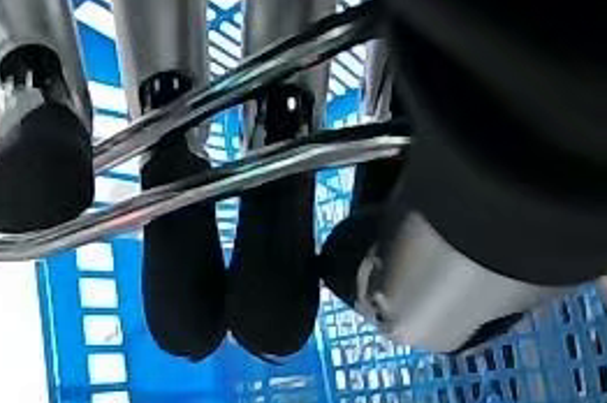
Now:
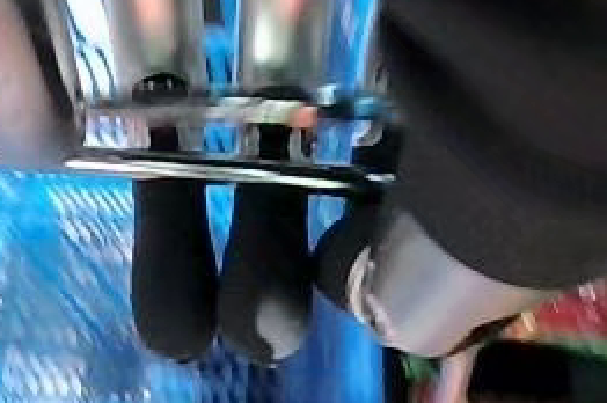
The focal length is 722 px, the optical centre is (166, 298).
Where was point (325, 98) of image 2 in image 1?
moved
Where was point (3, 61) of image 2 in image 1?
moved
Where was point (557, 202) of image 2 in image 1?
on the gripper
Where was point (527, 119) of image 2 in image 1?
on the gripper
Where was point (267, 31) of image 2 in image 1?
moved
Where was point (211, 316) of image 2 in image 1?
on the gripper
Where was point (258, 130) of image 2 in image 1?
moved
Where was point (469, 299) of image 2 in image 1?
on the gripper
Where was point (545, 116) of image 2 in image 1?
on the gripper
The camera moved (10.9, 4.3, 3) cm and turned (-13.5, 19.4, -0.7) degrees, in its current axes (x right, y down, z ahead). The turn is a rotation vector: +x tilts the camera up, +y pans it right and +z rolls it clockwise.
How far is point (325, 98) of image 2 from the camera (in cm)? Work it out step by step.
In image 1: it moved, so can't triangulate
Depth by eye: about 12.0 cm
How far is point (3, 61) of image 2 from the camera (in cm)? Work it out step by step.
In image 1: it moved, so can't triangulate
Depth by eye: about 9.6 cm
